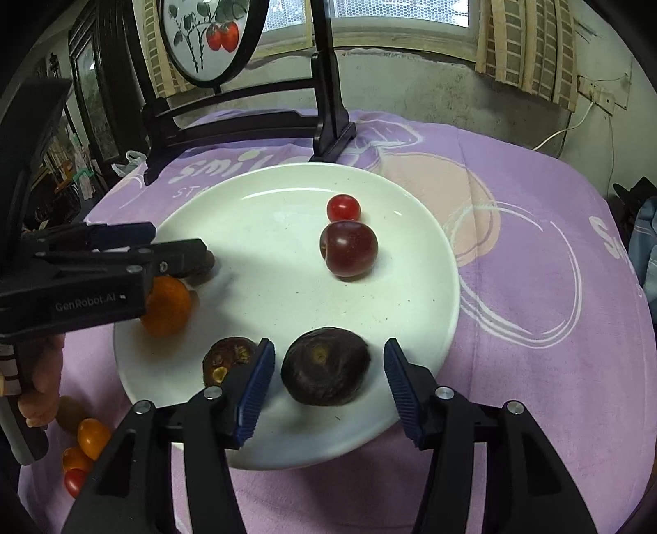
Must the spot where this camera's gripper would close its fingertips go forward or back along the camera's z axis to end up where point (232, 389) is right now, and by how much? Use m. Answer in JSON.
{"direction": "back", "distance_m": 0.049}

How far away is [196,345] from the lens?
0.509 ft

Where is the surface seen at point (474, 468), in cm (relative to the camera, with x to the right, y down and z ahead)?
(8.1, 10.6, 9.5)

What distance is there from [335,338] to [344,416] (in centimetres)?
4.1

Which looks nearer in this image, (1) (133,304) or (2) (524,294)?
(1) (133,304)

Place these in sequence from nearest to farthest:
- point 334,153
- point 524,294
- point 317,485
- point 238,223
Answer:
point 317,485
point 524,294
point 238,223
point 334,153

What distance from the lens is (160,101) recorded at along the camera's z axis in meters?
0.299

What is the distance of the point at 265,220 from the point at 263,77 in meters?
0.921

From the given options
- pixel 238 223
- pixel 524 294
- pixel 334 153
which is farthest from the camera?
pixel 334 153

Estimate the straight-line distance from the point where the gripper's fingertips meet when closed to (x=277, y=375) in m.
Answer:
0.039

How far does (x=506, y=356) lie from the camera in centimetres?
12.9

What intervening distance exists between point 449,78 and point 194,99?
1.108 meters

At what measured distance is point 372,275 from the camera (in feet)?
0.585

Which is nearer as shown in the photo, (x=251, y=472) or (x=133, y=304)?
(x=133, y=304)

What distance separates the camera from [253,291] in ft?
0.592

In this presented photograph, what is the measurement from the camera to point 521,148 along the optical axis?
271 millimetres

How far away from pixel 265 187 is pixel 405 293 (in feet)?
0.554

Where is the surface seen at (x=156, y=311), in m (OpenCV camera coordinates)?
(-0.116, 0.021, 0.139)

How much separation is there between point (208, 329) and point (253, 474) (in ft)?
0.338

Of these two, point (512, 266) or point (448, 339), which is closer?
point (448, 339)

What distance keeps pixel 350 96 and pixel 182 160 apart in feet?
2.172

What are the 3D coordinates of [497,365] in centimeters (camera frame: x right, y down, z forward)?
(10.5, 5.4, 12.7)

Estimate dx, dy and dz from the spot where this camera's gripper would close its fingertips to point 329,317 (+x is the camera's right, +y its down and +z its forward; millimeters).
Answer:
(-1, -12, 33)

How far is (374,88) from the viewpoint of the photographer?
68.1 cm

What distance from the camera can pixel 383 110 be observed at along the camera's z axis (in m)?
0.741

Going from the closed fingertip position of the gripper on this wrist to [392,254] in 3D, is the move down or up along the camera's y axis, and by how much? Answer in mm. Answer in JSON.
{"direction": "up", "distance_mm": 56}

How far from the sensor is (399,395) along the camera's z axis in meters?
0.090
